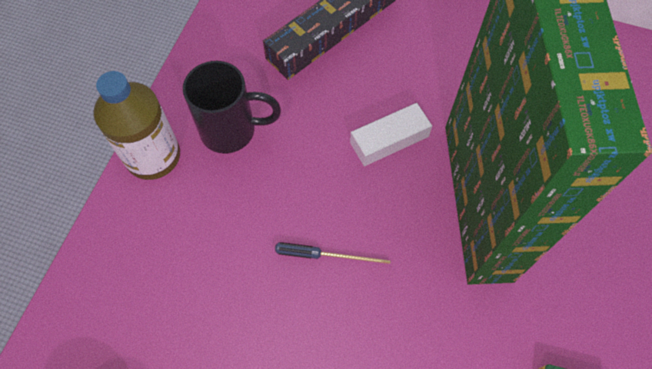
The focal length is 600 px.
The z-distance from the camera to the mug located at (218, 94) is 72.5 cm.
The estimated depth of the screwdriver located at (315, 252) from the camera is 66.0 cm.
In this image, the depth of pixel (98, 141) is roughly 169.9 cm.
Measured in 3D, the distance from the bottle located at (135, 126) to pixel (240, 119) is 11.8 cm.
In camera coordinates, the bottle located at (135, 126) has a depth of 61.5 cm.
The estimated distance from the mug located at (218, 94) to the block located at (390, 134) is 21.3 cm.
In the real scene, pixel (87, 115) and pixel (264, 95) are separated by 124.1 cm, point to point.
